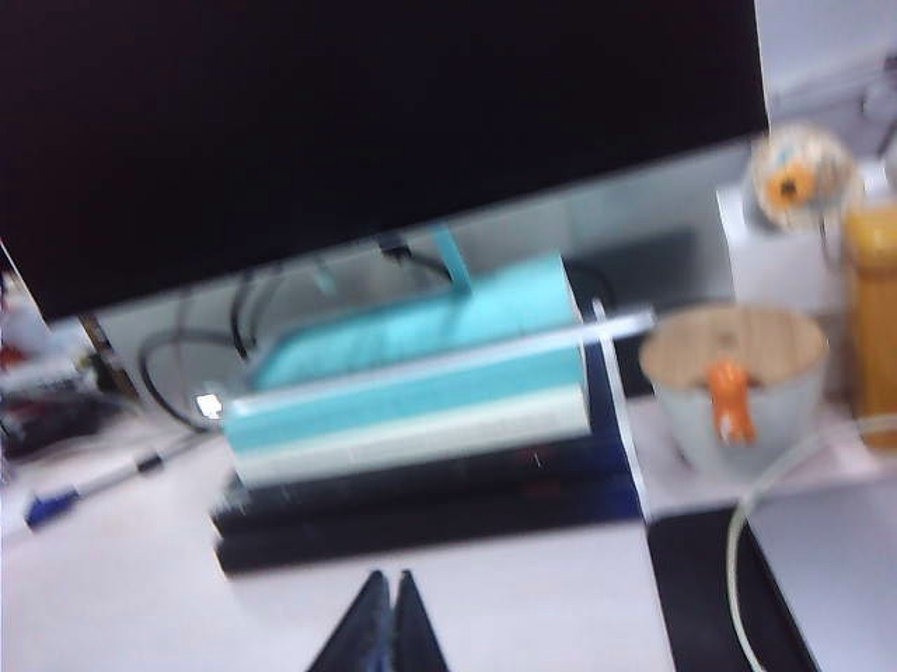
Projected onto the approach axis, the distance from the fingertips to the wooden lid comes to 26.0 centimeters.
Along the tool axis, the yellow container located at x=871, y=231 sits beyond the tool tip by 27.6 centimeters.
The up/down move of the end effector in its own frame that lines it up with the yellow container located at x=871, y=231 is 5.6 centimeters down.
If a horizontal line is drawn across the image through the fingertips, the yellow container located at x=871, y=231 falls above it.
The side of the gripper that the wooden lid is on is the right.
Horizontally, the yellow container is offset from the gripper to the right.
